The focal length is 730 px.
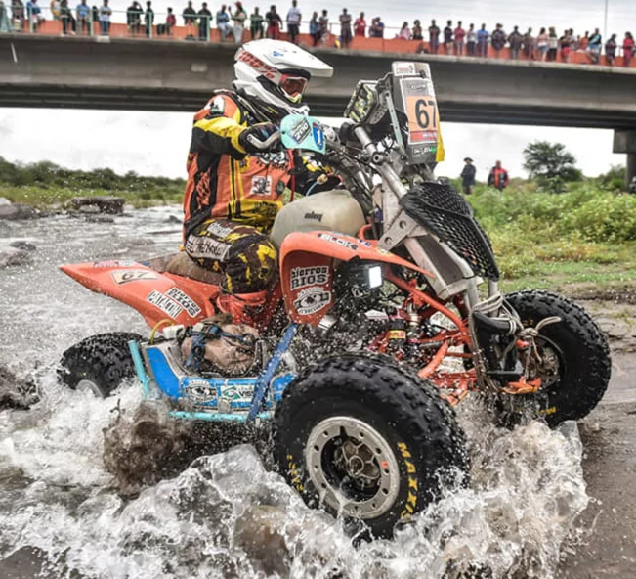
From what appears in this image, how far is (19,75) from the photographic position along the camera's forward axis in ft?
78.4

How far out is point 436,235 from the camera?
325cm

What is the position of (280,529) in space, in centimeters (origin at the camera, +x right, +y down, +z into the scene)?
(-15, 99, 300)

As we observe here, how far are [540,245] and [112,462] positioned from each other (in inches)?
389

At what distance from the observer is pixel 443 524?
280 cm

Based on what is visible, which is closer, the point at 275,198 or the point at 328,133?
the point at 328,133

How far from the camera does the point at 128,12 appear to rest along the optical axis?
920 inches

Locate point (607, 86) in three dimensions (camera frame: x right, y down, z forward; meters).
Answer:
(11.55, -8.10, 29.26)

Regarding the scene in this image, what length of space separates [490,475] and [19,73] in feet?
80.2

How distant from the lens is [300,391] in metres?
3.00

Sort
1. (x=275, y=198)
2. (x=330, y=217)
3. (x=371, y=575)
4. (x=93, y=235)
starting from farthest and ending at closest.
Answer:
(x=93, y=235), (x=275, y=198), (x=330, y=217), (x=371, y=575)

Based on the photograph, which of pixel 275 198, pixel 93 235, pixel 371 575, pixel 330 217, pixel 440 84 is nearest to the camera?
pixel 371 575

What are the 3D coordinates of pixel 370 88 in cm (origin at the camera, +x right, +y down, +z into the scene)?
(25, -97, 351)

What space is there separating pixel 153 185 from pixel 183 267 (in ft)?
108

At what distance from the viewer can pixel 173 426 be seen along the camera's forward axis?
12.9ft

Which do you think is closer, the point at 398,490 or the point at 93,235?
the point at 398,490

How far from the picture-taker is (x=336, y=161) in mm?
3653

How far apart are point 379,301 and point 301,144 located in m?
0.96

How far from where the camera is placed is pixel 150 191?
35697 millimetres

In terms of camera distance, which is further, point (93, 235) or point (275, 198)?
point (93, 235)

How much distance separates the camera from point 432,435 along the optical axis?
9.08 feet

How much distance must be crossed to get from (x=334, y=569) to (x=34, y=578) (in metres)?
1.23

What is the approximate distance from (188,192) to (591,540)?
9.11 ft
